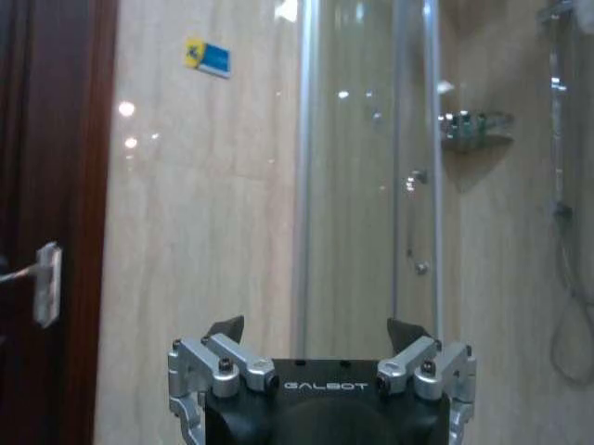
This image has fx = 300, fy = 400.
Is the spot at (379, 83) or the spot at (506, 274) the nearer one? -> The spot at (379, 83)
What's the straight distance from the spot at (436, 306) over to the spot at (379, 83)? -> About 40.1cm
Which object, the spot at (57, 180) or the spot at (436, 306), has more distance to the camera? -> The spot at (57, 180)
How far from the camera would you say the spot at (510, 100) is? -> About 120.6cm
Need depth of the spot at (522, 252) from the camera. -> About 113.2cm
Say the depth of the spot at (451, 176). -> About 133.7cm
